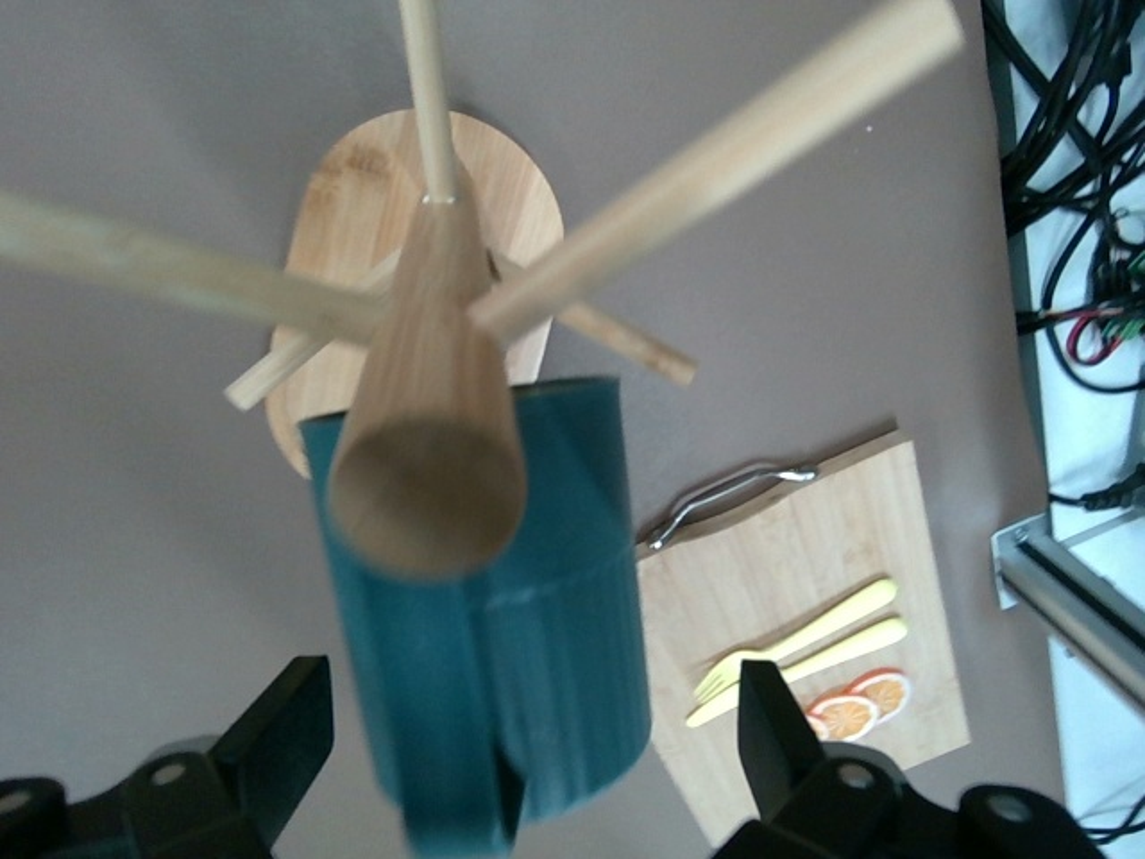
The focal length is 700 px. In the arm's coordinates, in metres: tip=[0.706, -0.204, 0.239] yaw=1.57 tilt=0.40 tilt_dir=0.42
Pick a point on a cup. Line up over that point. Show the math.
Cup: at (539, 593)
Spot straight below the gripper: (534, 699)
Gap right in the picture ~ 0.000 m
Gap up in the picture ~ 0.048 m
Picture right, in the arm's axes = (cos(yaw), sin(yaw)) = (cos(1.57), sin(1.57)) = (0.001, 1.000)
Picture up, in the arm's axes = (-sin(yaw), cos(yaw)) = (-1.000, 0.001)
Move = gap right * picture right + gap up * picture up = 0.000 * (0.001, 1.000) + 0.048 * (-1.000, 0.001) = (-0.048, 0.000) m
Goal = tip + move = (0.706, -0.204) + (-0.048, 0.000) = (0.658, -0.204) m
Length of the move = sqrt((-0.048)**2 + 0.000**2) = 0.048 m
Lined up before moving (within 0.02 m)? 0.048 >= 0.02, so no
